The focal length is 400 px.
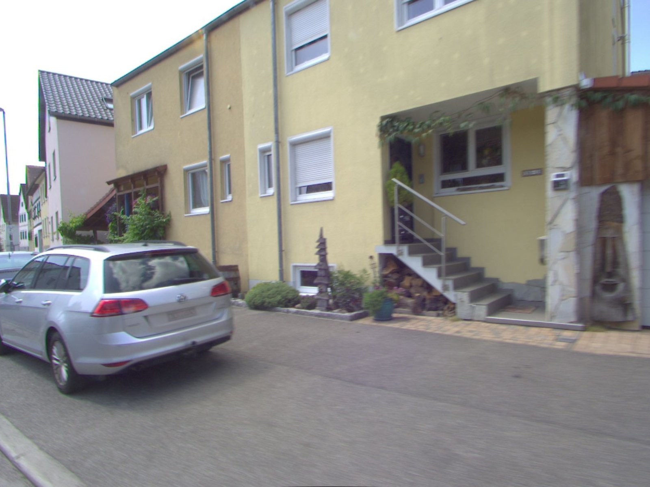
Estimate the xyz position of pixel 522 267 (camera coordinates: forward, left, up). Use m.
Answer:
(7.17, -3.57, -0.42)

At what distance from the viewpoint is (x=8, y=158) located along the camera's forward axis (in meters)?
20.4

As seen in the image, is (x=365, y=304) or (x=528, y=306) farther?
(x=528, y=306)

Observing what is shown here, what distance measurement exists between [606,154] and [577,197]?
0.70 m

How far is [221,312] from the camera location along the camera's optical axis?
14.7 feet

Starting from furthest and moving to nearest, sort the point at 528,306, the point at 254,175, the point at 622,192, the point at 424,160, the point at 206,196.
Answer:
the point at 206,196 > the point at 254,175 > the point at 424,160 > the point at 528,306 > the point at 622,192

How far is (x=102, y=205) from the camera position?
1527 centimetres

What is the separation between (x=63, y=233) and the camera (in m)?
16.7

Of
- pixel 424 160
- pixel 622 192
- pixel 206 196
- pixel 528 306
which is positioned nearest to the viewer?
pixel 622 192

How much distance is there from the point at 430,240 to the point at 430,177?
4.17 feet

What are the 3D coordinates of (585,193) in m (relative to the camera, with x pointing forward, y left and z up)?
(5.69, -3.73, 0.69)

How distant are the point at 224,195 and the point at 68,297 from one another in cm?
674

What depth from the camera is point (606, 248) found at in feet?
18.0

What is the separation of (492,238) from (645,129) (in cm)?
285

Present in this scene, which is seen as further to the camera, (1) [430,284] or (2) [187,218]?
(2) [187,218]

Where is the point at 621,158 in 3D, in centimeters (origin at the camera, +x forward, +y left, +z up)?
(538, -402, 111)

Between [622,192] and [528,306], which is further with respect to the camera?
[528,306]

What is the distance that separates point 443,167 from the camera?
826 centimetres

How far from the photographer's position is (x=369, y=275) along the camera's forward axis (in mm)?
7593

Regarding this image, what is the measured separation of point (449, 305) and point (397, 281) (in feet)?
3.32

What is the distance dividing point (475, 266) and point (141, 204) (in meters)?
10.4

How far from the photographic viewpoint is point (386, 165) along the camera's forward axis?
749cm

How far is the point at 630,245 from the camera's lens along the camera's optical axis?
212 inches
